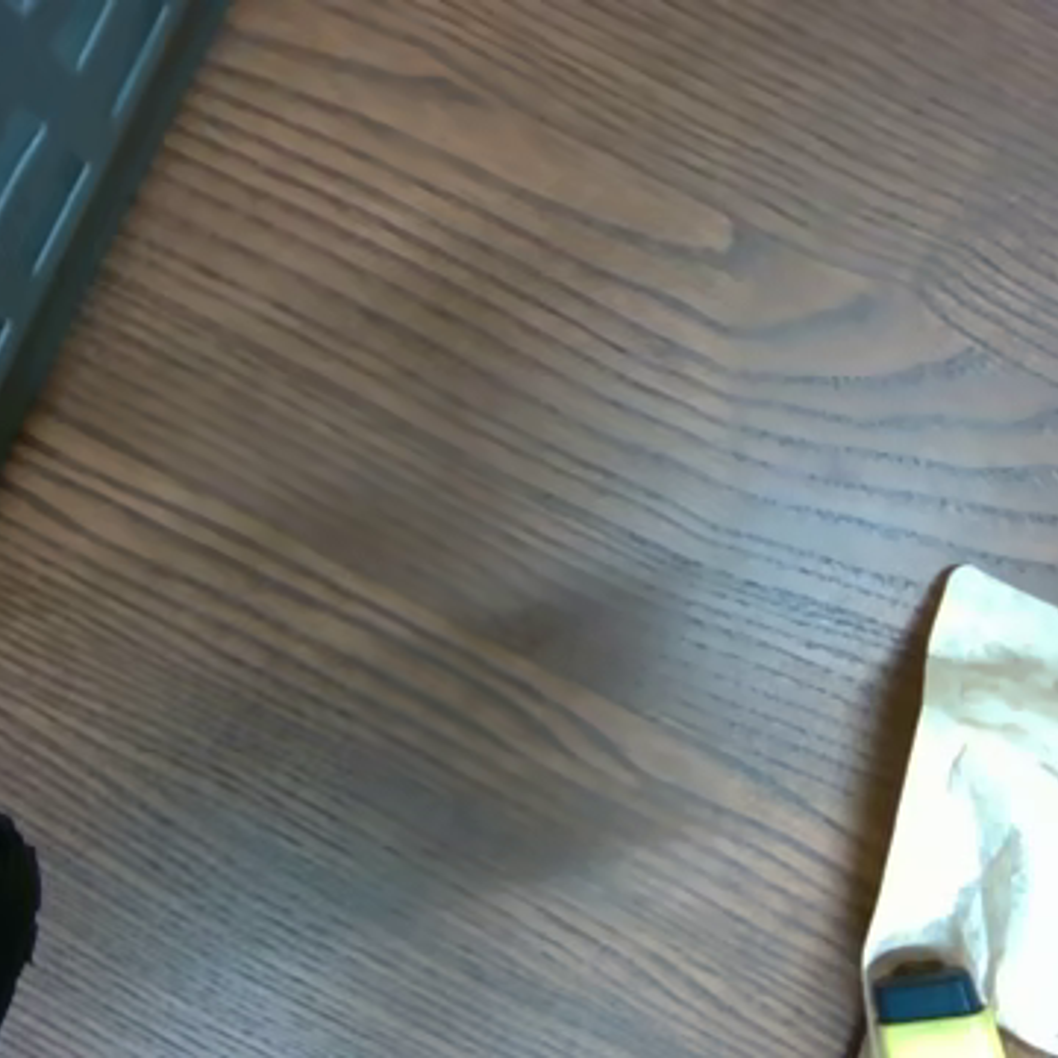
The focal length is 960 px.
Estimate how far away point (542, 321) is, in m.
0.240
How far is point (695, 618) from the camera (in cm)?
24.0
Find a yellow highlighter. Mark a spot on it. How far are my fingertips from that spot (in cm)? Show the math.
Where the fingertips would meet: at (536, 869), depth ≈ 9.5 cm
Yellow highlighter: at (915, 1012), depth ≈ 21.1 cm
Ahead = object depth - fingertip depth = 21.1 - 9.5 = 11.6 cm
Right of the fingertips ≈ 8.3 cm
Down from the fingertips ≈ 7.3 cm
Straight-line distance = √(ahead² + right² + down²) = √(11.6² + 8.3² + 7.3²) = 16.0 cm
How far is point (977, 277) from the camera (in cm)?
24.1
